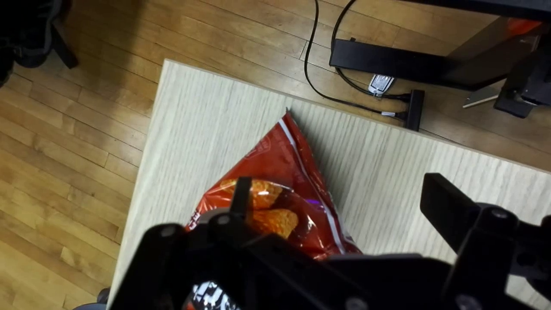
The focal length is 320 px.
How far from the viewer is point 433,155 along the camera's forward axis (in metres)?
0.193

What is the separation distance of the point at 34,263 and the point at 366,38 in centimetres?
159.4

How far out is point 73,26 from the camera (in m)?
1.212

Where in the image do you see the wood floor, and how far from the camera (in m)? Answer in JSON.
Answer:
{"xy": [64, 180], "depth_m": 1.281}

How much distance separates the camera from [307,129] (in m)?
0.211

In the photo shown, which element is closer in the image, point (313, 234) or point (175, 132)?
point (313, 234)

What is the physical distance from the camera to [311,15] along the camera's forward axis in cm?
100.9

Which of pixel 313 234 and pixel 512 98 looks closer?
pixel 313 234

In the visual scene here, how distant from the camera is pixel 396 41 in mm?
960

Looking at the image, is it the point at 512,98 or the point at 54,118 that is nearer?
the point at 512,98

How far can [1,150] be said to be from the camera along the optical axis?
4.393ft

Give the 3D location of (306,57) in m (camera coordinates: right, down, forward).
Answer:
(0.094, -0.317, 1.021)

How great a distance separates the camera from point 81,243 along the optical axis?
128.7 cm

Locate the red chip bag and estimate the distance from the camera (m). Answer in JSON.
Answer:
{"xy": [280, 163], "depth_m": 0.187}

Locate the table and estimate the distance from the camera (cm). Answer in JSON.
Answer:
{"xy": [189, 107], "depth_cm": 23.3}

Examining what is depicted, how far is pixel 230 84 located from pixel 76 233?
1374mm

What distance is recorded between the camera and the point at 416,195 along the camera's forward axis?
0.646 ft

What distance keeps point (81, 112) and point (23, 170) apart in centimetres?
38.6

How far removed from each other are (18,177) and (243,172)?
1567 millimetres

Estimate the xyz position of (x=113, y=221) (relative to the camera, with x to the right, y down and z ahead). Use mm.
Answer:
(-646, 262, 1246)
